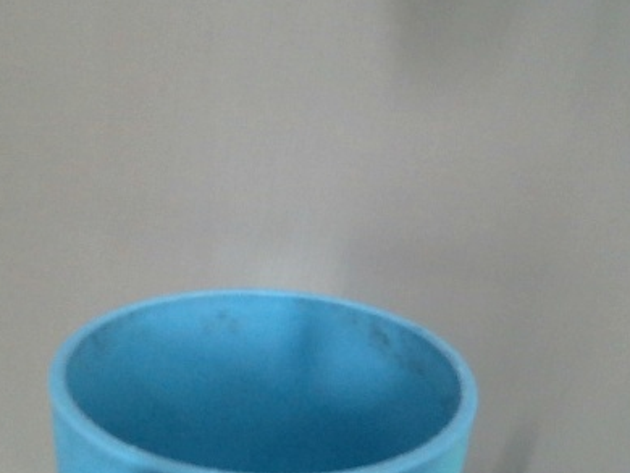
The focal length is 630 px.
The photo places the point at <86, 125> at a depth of 40.5 centimeters.
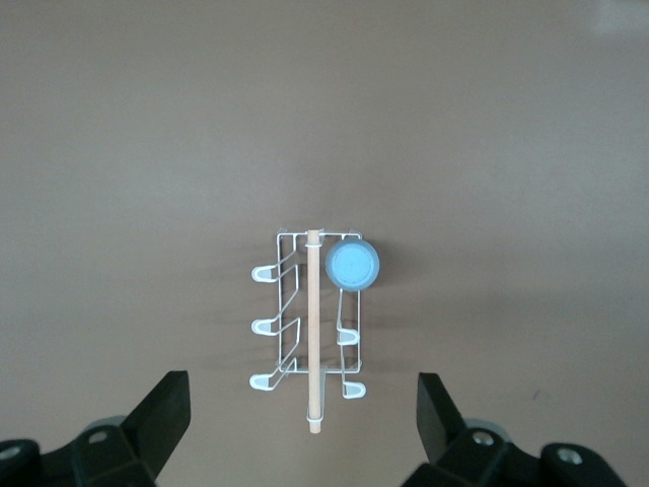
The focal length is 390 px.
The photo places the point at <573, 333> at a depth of 63.6 centimeters.
